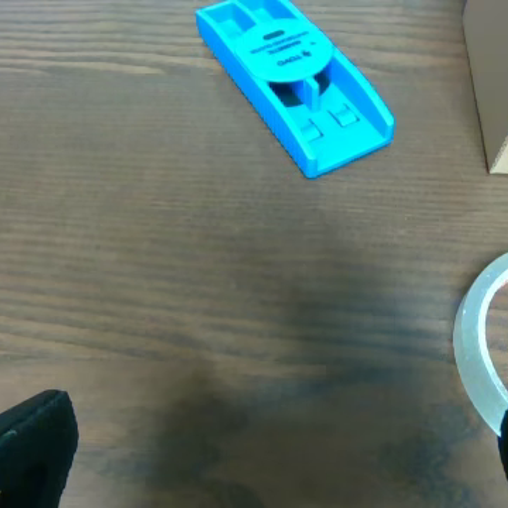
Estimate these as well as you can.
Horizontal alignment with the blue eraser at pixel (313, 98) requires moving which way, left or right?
right
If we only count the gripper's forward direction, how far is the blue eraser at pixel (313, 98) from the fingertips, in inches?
7.2
